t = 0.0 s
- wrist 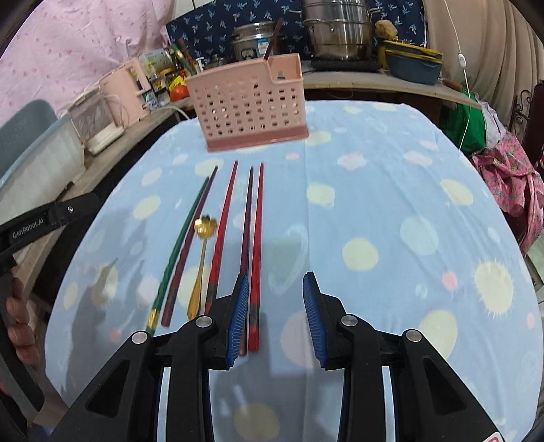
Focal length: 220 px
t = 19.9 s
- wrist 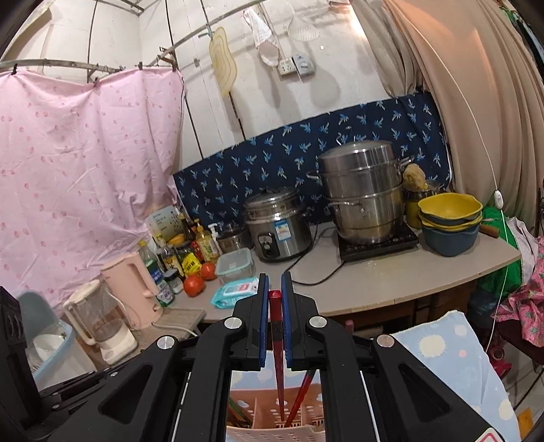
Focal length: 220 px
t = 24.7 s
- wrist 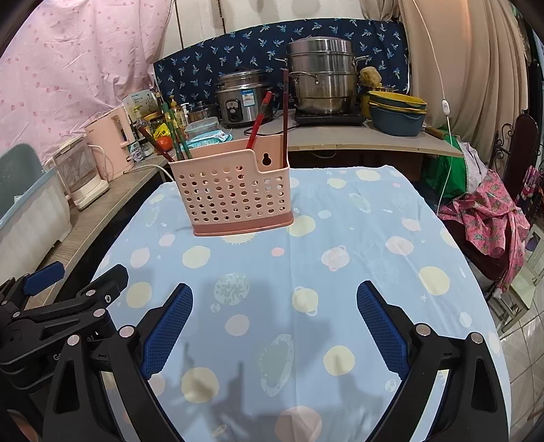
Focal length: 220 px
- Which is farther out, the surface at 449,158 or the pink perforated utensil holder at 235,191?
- The surface at 449,158, I'd say.
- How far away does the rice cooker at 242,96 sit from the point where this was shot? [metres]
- I'd say 0.806 meters.
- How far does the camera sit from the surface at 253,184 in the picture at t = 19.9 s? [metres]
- That's 1.075 meters.
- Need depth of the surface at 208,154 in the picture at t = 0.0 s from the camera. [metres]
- The surface at 208,154 in the picture at t = 0.0 s sits about 0.362 meters away.
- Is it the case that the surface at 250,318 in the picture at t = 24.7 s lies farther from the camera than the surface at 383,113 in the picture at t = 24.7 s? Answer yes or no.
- No.
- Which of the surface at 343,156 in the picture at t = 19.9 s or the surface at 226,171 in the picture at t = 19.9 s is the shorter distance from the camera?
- The surface at 343,156 in the picture at t = 19.9 s, I think.
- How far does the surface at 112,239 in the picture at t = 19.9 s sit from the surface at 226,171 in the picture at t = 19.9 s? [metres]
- approx 0.649 meters
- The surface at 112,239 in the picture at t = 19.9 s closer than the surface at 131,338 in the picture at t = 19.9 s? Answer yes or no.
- No.
